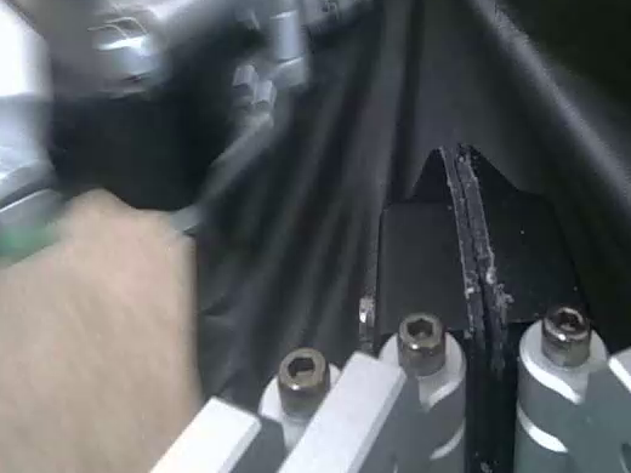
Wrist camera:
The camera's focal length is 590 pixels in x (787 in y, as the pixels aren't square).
Guess how far point column 89, row 41 is from the lens. Use cm.

Somewhere near 18.7 cm.

Camera-to-point column 106, row 170 range? Use cm.

Estimated at 19.9 cm.

What's the spatial distance between point column 163, row 306 and point column 13, row 115? Use cm.

Approximately 45.8 cm.

Which sits in front relative to the camera, point column 212, row 187 or point column 163, row 306?

Point column 212, row 187, by the look of it.

Let me know the depth of point column 10, row 74. Use cm.

That's 16.6 cm.

